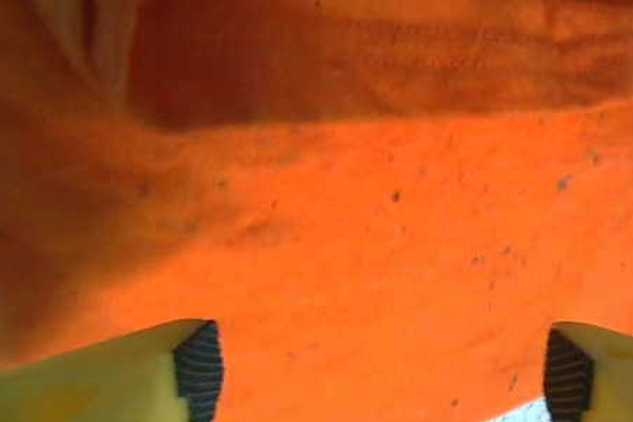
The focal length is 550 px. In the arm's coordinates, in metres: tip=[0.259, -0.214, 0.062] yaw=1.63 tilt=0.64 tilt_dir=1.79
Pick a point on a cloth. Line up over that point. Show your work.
Cloth: pixel (375, 89)
Going straight down, the gripper lands at: (268, 241)
Offset right in the image ≈ 0.024 m
Offset up in the image ≈ 0.034 m
Image right, in the arm's axes = (cos(yaw), sin(yaw)) = (cos(1.63), sin(1.63)) = (-0.059, 0.998)
Image up, in the arm's axes = (-sin(yaw), cos(yaw)) = (-0.998, -0.059)
Move = offset right × image right + offset up × image up = 0.024 × (-0.059, 0.998) + 0.034 × (-0.998, -0.059) = (-0.035, 0.022) m
New position = tip + move = (0.259, -0.214) + (-0.035, 0.022) = (0.224, -0.192) m
Distance to move = √((-0.035)² + 0.022²) = 0.041 m
Lined up before moving (within 0.02 m)? 0.041 ≥ 0.02, so no
